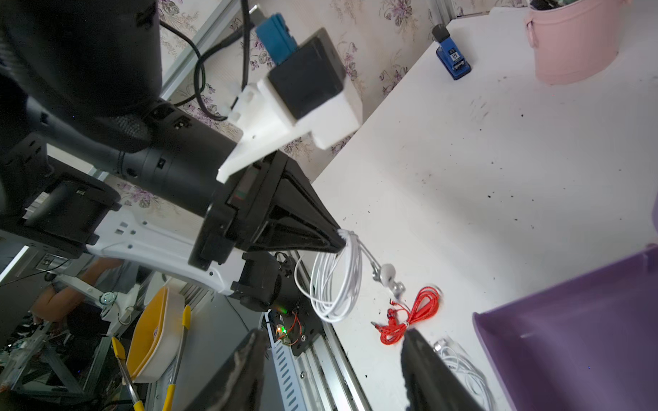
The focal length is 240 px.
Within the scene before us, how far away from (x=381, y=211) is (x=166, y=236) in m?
0.364

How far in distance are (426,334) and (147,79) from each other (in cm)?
37.4

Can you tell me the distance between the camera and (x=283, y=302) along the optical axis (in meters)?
0.452

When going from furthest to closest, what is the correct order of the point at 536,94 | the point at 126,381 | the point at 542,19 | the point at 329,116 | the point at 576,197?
1. the point at 126,381
2. the point at 536,94
3. the point at 542,19
4. the point at 576,197
5. the point at 329,116

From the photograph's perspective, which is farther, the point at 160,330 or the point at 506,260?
the point at 160,330

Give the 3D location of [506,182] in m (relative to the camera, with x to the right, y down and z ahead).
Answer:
(0.262, -0.032, 0.357)

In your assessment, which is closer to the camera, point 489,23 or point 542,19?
point 542,19

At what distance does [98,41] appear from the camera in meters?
0.104

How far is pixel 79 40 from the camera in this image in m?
0.103

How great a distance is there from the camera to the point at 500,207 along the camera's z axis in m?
0.345

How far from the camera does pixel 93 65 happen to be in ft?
0.362

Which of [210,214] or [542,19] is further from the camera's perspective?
[542,19]

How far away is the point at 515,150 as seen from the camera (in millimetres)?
372

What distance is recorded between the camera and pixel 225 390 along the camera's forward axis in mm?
65

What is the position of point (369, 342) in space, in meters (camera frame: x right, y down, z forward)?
(0.060, 0.192, 0.366)

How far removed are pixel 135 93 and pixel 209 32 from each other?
18.27 inches

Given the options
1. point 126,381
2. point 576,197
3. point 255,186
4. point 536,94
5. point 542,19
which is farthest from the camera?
point 126,381

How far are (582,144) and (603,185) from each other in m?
0.064

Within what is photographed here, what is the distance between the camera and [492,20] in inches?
21.55

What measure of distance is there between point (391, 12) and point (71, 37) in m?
0.733

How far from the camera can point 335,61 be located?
11.8cm

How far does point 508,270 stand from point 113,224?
1.671 feet

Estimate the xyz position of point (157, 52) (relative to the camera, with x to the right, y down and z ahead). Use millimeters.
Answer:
(-87, -73, 123)
